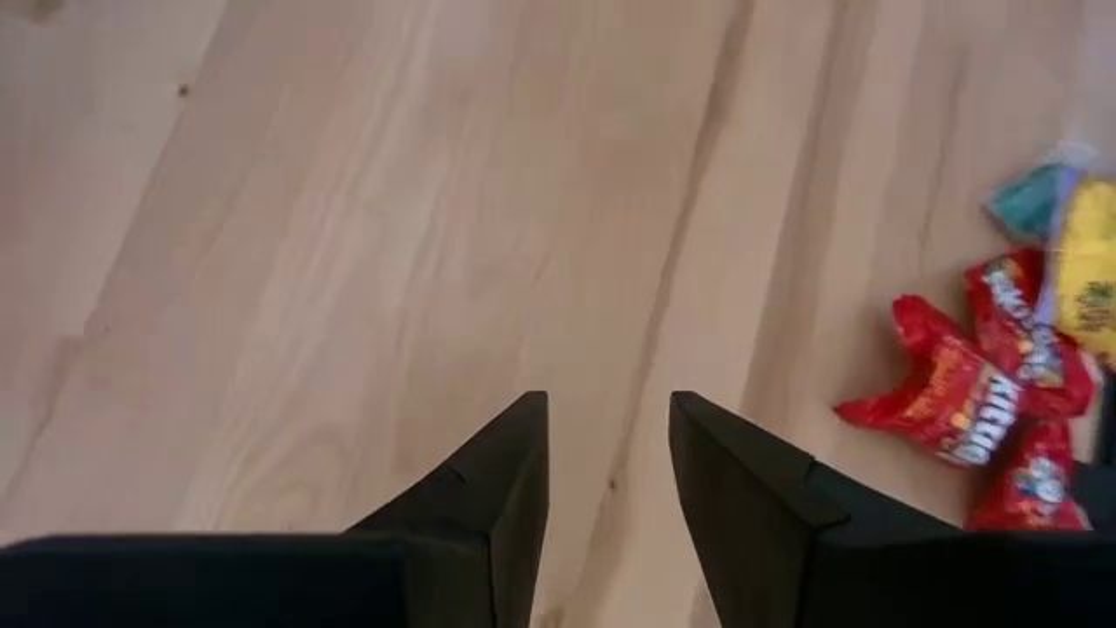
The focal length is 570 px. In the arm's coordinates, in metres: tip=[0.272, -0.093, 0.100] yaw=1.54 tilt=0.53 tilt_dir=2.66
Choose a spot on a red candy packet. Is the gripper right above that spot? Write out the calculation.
Red candy packet: pixel (1029, 349)
Going straight down, the gripper lands at: (520, 404)
Error right in the picture ~ 0.221 m
Error up in the picture ~ 0.023 m
Picture right, in the arm's axes = (cos(yaw), sin(yaw)) = (cos(1.54), sin(1.54)) = (0.031, 1.000)
Picture up, in the arm's axes = (-sin(yaw), cos(yaw)) = (-1.000, 0.031)
Move = error right * picture right + error up * picture up = 0.221 * (0.031, 1.000) + 0.023 * (-1.000, 0.031) = (-0.016, 0.222) m
Goal = tip + move = (0.272, -0.093) + (-0.016, 0.222) = (0.256, 0.129) m
Length of the move = sqrt((-0.016)**2 + 0.222**2) = 0.223 m
Lined up (within 0.02 m)? 0.223 >= 0.02, so no
